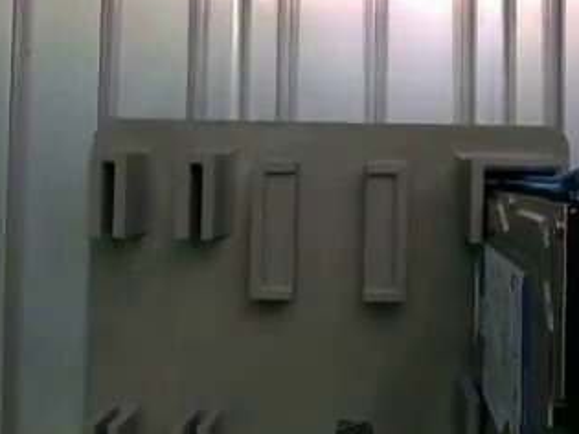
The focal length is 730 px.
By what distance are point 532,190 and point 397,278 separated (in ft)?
0.337

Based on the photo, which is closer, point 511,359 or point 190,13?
point 511,359

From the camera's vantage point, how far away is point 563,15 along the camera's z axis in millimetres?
302

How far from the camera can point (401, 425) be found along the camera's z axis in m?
0.319

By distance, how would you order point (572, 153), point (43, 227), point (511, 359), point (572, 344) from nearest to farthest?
1. point (572, 344)
2. point (511, 359)
3. point (572, 153)
4. point (43, 227)

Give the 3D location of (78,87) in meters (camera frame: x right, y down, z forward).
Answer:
(-0.092, -0.058, 0.336)

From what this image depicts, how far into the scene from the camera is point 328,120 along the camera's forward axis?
320 millimetres

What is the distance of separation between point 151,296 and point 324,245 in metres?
0.078

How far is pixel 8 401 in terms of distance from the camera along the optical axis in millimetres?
350

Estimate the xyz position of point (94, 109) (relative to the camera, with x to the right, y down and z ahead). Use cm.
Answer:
(-8.5, -4.8, 33.5)

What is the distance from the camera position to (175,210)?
1.066ft

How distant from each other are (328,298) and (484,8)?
0.145 metres

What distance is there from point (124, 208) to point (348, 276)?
9.6 centimetres

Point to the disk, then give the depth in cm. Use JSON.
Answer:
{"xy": [526, 335], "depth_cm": 20.0}

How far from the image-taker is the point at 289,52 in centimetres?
32.4

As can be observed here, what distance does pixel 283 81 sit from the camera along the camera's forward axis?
0.325m

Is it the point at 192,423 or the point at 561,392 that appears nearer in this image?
the point at 561,392

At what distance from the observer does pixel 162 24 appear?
0.329 meters
